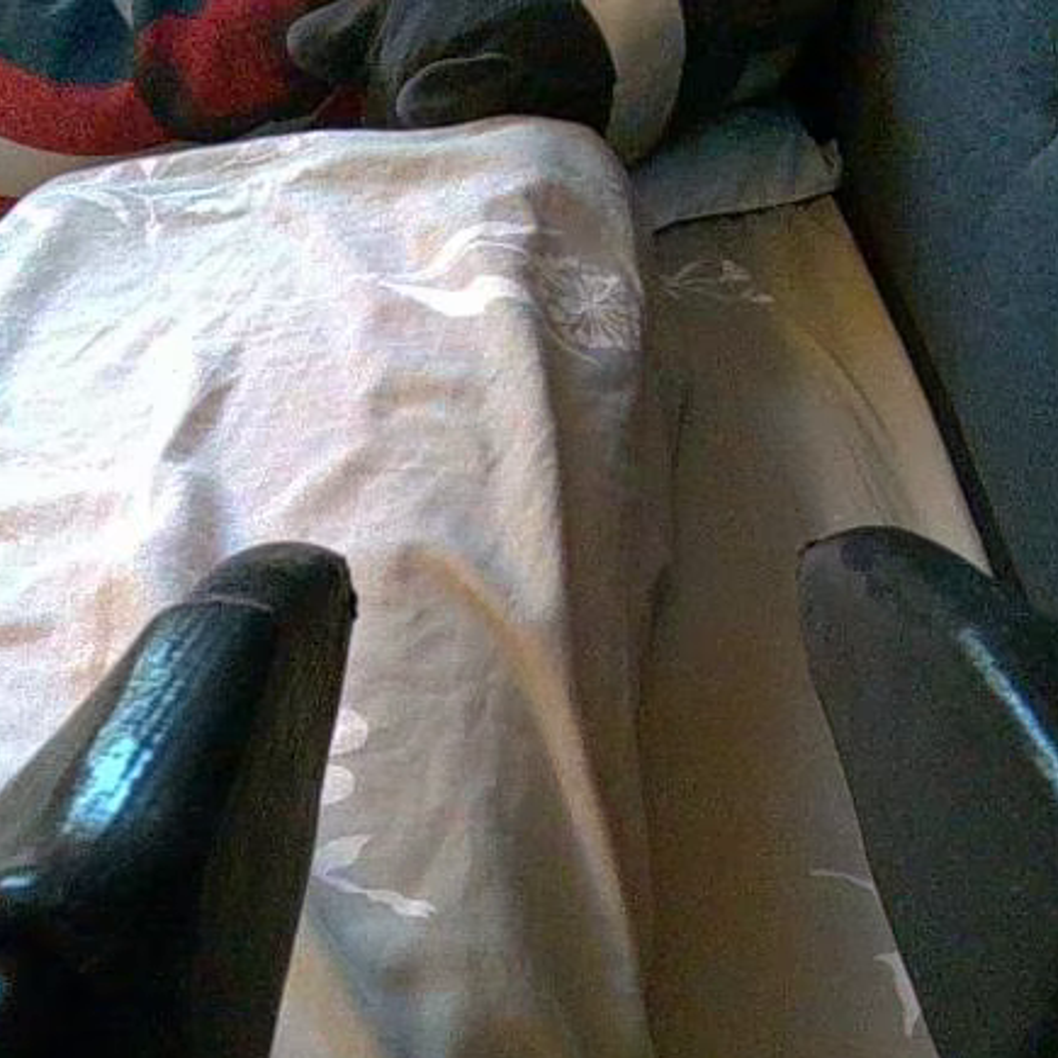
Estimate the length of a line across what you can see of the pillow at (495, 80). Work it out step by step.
Actual span ≈ 29.6 cm
Opposite edges: (327, 80), (777, 80)
Span in pixels = 777 − 327 = 450 px
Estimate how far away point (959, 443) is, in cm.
48.7
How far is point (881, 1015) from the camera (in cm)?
33.0
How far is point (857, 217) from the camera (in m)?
0.632
